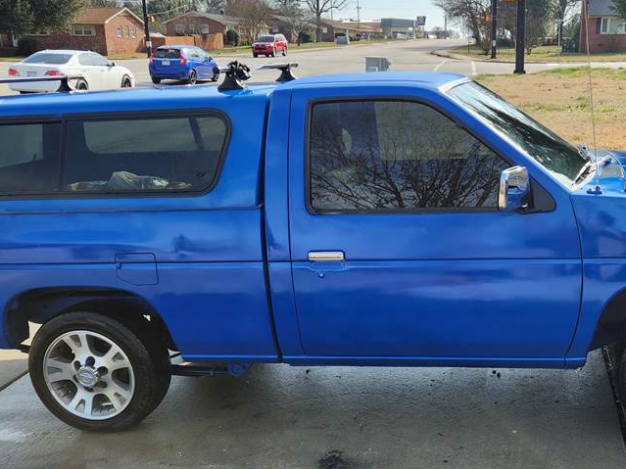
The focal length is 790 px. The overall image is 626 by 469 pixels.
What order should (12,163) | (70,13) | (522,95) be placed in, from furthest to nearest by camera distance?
(70,13) > (522,95) > (12,163)

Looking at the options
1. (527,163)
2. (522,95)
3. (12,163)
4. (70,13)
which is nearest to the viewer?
(527,163)

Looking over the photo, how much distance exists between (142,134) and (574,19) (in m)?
75.7

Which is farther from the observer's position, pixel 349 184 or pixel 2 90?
pixel 2 90

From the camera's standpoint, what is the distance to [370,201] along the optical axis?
151 inches

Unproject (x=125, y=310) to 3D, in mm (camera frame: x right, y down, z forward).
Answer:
(-1000, 419, 4380)

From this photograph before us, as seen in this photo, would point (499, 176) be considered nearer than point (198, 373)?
Yes

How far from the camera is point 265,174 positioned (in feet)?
12.9

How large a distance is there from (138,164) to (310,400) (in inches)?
65.2

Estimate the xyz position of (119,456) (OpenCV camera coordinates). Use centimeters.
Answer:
(-101, 117, 419)

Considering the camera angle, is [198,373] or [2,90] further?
[2,90]

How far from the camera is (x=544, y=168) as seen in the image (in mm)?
3693

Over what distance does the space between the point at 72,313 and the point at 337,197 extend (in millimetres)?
1573

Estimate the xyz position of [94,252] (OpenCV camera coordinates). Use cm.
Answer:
(-109, 10, 412)

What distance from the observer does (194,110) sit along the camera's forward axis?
4114 mm

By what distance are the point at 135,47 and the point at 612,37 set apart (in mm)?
45295

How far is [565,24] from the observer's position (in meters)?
72.2

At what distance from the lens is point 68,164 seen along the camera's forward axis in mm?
4273

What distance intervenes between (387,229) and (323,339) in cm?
67

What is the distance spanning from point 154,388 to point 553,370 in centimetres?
244

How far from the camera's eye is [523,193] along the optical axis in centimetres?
359

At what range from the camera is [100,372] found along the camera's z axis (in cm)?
436

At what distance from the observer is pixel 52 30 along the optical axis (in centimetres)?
6475
